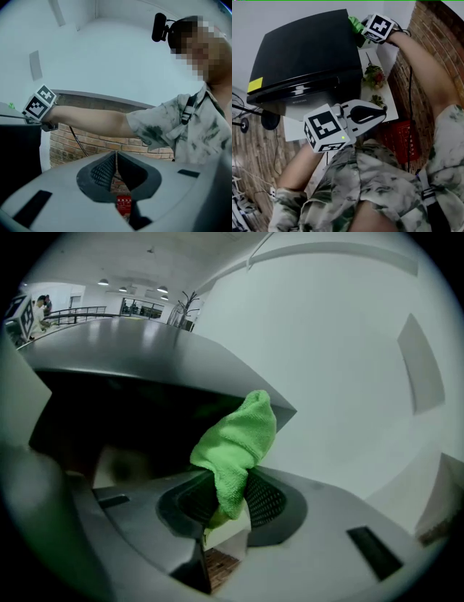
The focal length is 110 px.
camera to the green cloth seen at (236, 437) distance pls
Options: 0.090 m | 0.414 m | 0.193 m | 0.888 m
0.090 m
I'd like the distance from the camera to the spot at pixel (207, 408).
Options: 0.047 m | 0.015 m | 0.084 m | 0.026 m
0.084 m
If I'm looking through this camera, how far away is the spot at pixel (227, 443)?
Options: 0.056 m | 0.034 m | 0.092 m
0.092 m
